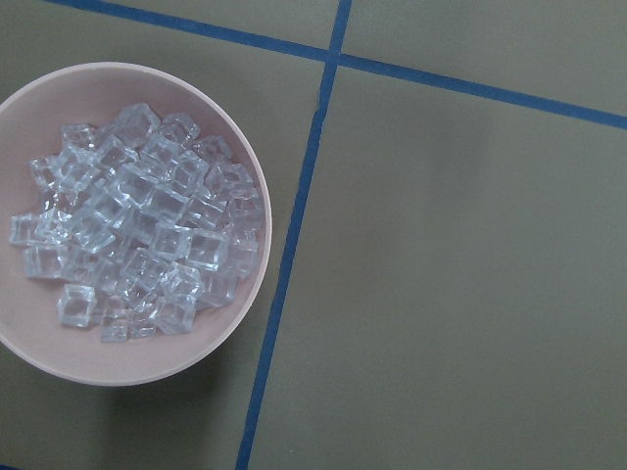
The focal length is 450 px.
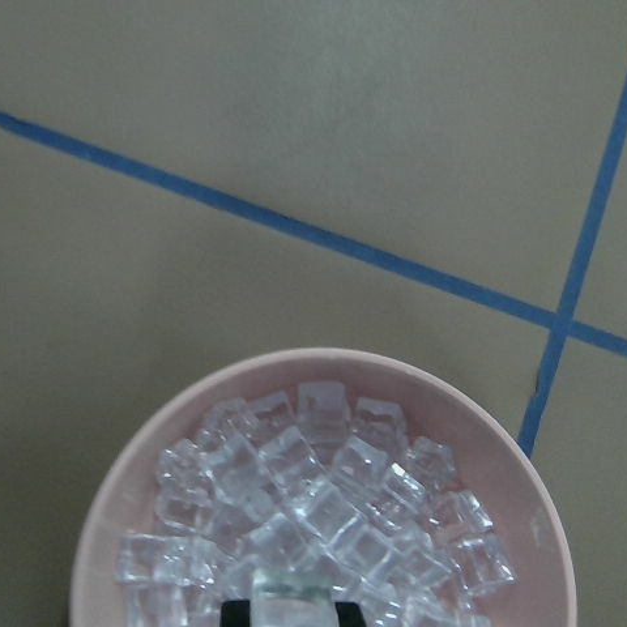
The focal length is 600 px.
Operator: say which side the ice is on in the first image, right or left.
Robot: Left.
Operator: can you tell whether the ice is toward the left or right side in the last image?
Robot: Right.
